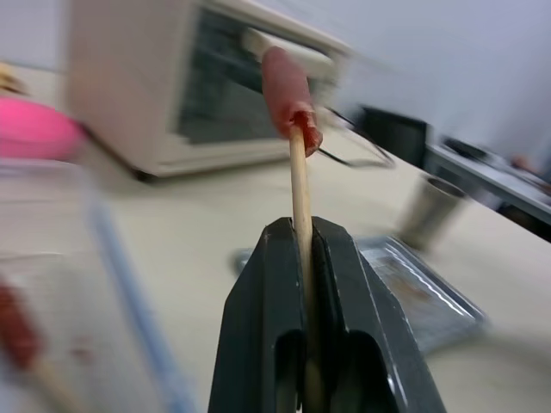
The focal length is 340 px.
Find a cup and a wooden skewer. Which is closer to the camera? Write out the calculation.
Cup: at (436, 200), depth ≈ 41.2 cm
Wooden skewer: at (314, 399), depth ≈ 6.4 cm
Comparison: 6.4 < 41.2
Closer: wooden skewer
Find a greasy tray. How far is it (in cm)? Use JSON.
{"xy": [442, 317], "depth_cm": 31.9}
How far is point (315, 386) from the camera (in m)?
0.06
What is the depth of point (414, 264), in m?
0.38
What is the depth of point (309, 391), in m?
0.06
